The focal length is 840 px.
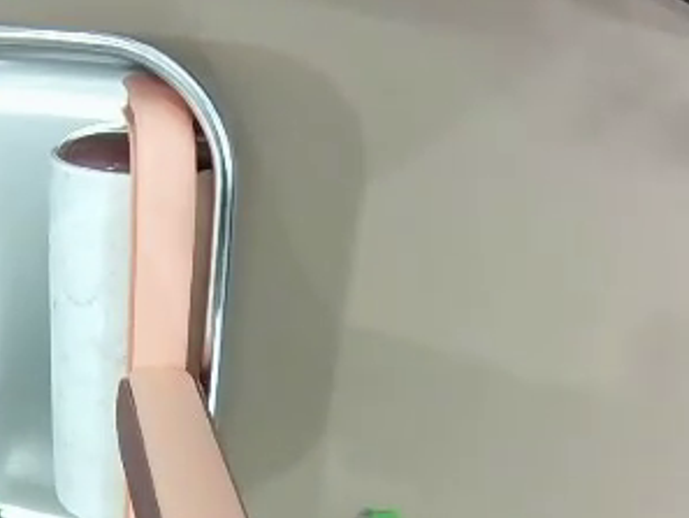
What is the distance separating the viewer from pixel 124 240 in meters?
0.181

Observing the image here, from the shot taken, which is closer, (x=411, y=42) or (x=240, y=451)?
(x=411, y=42)

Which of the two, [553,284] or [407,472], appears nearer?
[553,284]

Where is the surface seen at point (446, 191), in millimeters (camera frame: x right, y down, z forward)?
(28, -18, 226)

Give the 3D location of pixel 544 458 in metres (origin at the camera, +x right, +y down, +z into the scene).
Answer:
(0.063, 0.060, 0.251)

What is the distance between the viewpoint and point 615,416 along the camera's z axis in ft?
0.803

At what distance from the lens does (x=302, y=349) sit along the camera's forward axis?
0.798ft

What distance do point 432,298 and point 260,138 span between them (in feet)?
0.213

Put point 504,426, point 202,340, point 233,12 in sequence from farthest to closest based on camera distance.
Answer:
point 504,426
point 233,12
point 202,340

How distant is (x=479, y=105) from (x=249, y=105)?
0.199 ft

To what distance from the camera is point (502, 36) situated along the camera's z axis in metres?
0.212

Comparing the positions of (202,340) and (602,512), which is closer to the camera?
(202,340)

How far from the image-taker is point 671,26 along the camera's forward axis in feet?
0.682

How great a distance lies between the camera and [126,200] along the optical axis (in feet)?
0.585

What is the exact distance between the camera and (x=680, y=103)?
214 mm

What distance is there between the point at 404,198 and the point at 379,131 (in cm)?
2.0

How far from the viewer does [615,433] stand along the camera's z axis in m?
0.246

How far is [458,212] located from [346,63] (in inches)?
1.95

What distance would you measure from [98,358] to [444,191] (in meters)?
0.101

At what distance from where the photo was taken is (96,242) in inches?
7.17

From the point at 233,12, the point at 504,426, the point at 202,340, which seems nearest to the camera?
the point at 202,340

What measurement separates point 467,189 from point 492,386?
0.059m

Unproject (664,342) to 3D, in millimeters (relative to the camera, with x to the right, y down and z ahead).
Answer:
(95, 23, 236)
